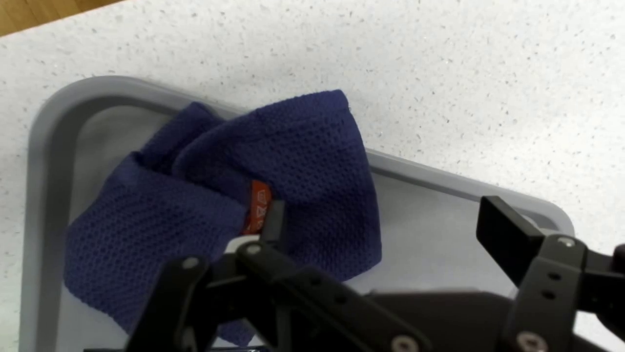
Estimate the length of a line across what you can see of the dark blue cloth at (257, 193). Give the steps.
True size ~ 18.7 cm
Opposite edges: (67, 240), (368, 167)
Size in the image = sqrt((368 - 67)**2 + (240 - 167)**2) = 310 px
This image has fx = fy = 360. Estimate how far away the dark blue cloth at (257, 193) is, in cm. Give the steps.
Distance from the camera = focal length * true size / size in the image = 360 * 18.7 / 310 = 21.7 cm
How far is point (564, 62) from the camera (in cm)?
25.2
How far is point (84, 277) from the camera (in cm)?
21.5
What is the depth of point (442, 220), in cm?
29.4
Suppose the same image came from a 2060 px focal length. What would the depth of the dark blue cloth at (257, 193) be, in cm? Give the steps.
Distance from the camera = focal length * true size / size in the image = 2060 * 18.7 / 310 = 124.3 cm
